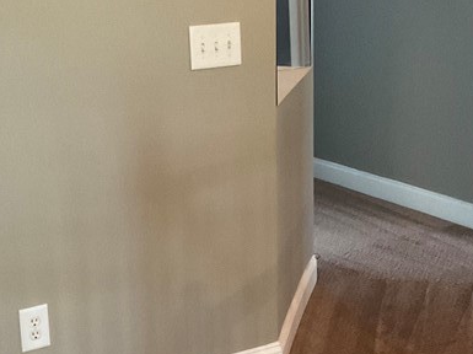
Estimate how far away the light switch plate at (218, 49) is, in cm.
312.9
